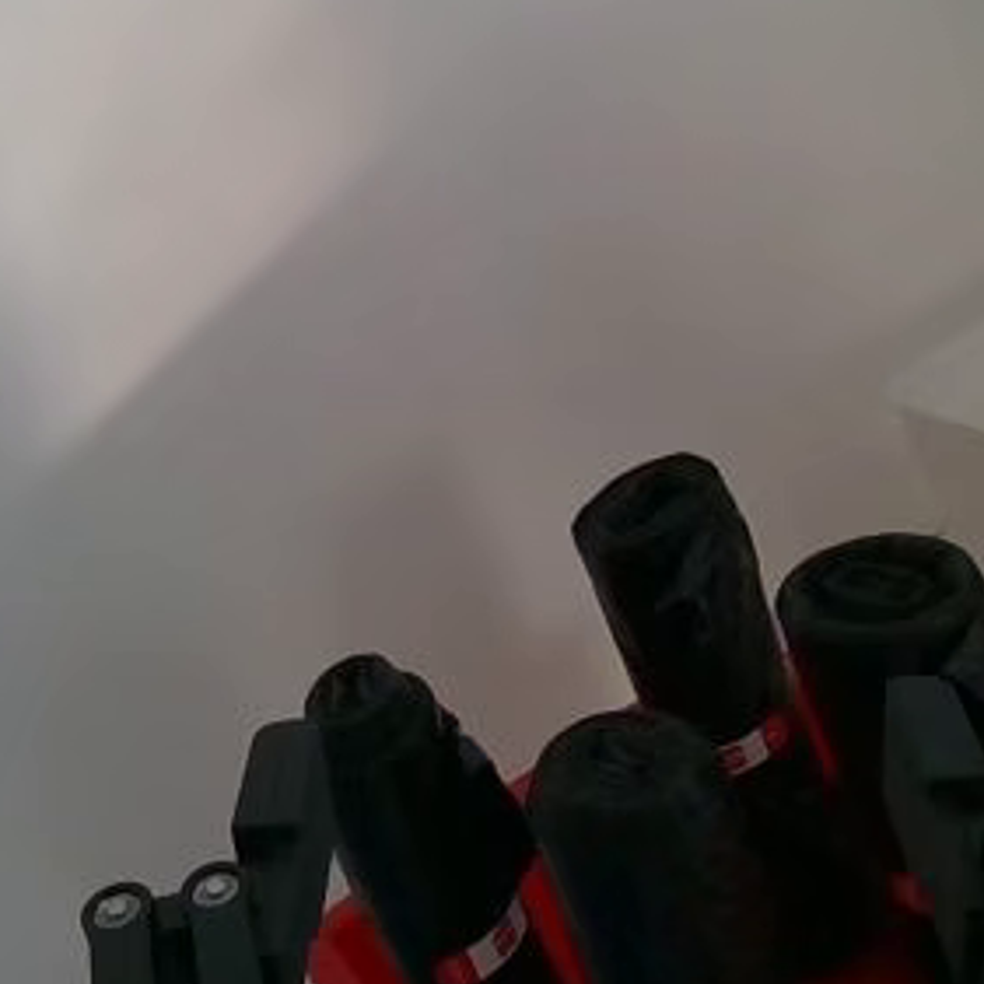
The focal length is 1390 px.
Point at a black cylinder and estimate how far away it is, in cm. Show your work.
Position in the image: (632, 803)
Opposite edges: (567, 913), (752, 849)
Size in the image = √((752 − 567)² + (913 − 849)²) = 196 px
True size ≈ 3.7 cm
Distance = focal length × true size ÷ size in the image = 1390 × 3.7 ÷ 196 = 26.2 cm
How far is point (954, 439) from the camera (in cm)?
47.2
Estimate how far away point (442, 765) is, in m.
0.323
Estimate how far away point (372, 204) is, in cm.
49.4
